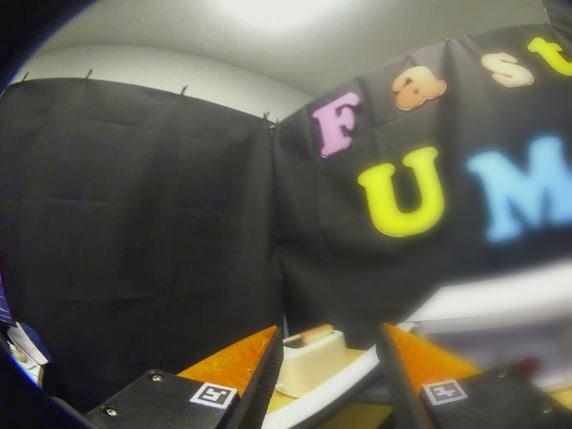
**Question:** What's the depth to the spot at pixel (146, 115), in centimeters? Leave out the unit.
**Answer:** 94.5

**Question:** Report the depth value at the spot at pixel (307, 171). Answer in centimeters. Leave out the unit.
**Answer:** 109.9

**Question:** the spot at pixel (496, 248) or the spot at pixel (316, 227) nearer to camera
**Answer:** spot at pixel (496, 248)

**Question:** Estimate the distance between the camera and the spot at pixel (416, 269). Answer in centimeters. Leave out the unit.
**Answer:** 65.9

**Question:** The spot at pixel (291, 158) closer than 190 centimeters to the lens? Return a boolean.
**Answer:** true

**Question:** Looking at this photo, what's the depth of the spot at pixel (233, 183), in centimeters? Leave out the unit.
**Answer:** 111.1

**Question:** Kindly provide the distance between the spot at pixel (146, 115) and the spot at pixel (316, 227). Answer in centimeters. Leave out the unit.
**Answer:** 98.9

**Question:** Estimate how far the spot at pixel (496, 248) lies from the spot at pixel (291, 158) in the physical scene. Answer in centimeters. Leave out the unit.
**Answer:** 97.8

